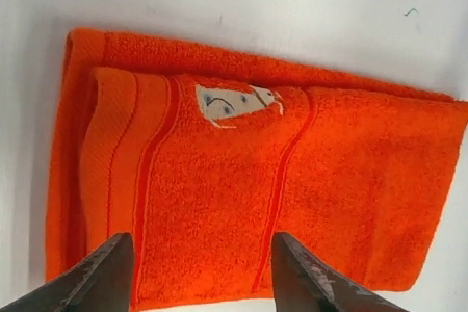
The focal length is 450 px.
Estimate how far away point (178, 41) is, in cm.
19.1
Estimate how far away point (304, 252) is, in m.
0.12
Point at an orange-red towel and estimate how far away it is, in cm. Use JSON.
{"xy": [223, 146], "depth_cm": 20.3}
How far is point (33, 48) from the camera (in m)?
0.17
